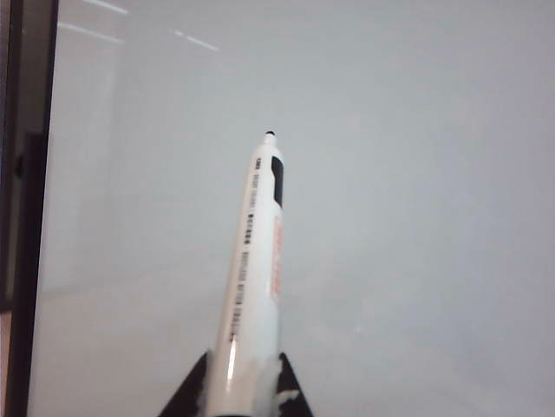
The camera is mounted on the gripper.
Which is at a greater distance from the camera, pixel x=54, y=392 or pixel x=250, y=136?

It would be pixel x=54, y=392.

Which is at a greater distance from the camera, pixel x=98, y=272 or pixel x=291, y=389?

It would be pixel x=98, y=272.

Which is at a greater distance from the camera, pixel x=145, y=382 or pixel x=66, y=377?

It would be pixel x=66, y=377.

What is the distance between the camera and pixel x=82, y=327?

Pixel x=82, y=327 sits about 48.1 cm away.

